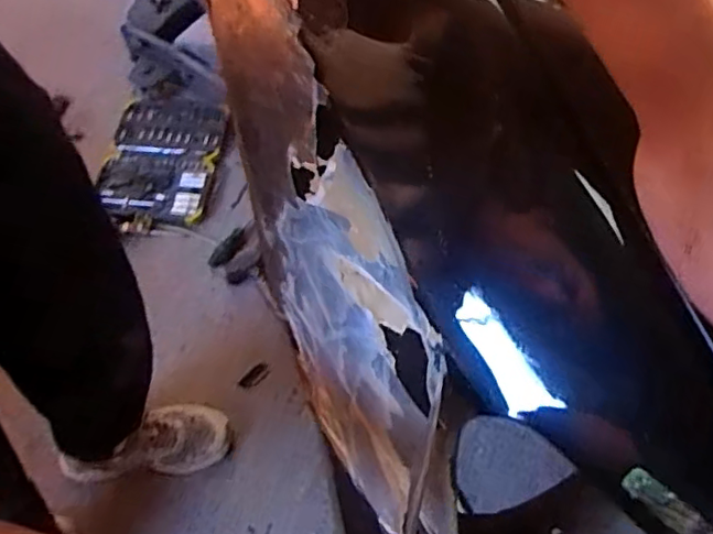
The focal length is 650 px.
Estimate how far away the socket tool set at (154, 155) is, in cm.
143.3
